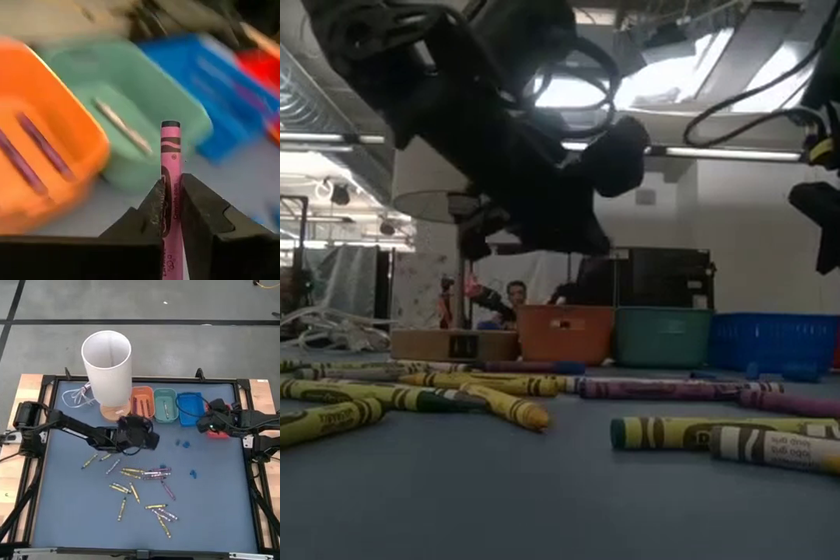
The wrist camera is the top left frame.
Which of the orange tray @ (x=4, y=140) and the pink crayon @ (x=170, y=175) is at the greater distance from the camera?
orange tray
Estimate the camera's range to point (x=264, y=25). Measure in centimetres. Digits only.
188.0
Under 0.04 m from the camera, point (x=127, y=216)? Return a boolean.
false
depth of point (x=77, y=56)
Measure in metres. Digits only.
0.264
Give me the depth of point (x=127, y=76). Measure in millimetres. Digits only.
292
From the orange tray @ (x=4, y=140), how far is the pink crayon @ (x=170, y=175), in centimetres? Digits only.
17.4
